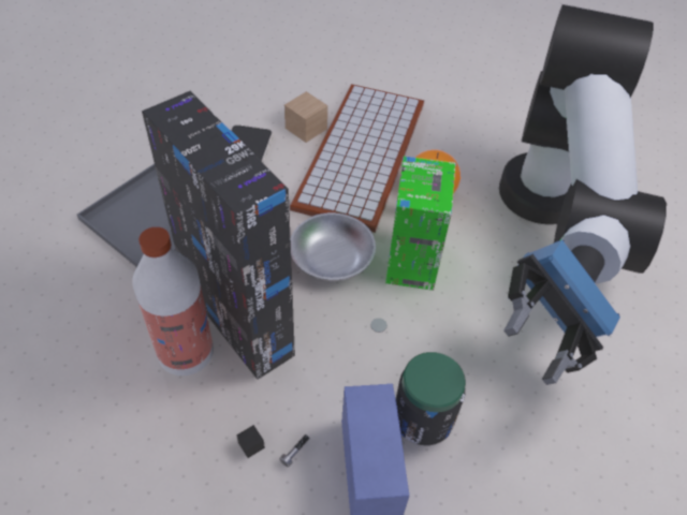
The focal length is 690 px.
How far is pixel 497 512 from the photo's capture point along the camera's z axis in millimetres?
747

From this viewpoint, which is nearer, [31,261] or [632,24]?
[632,24]

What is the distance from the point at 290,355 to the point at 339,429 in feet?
0.364

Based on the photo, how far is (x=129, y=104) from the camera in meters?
1.145

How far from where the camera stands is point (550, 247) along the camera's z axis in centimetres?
74.4

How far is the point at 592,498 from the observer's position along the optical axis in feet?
2.492

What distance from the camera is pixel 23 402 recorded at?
0.807 meters

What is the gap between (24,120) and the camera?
111.1 cm

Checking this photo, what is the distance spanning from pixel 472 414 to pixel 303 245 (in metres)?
0.323

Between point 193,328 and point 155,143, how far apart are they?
0.211 metres

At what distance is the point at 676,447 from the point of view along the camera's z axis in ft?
2.625

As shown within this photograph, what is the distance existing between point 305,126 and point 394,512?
23.81 inches

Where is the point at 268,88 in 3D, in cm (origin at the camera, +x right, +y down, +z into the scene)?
(-12.8, -29.0, 118.4)

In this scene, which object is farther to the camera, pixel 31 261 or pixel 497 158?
pixel 497 158

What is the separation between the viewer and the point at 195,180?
2.129ft

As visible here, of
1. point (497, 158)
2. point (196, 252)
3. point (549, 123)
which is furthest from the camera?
point (497, 158)

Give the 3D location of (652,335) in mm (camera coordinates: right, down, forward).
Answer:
(400, 101, 896)

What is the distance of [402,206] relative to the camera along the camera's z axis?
812 millimetres

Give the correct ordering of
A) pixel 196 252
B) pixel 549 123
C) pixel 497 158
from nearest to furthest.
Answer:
pixel 196 252
pixel 549 123
pixel 497 158

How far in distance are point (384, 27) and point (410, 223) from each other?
62.1cm

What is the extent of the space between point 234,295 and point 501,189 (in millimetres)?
480

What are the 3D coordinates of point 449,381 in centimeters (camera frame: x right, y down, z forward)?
(11.2, 13.2, 73.4)

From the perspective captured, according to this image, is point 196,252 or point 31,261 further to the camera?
point 31,261
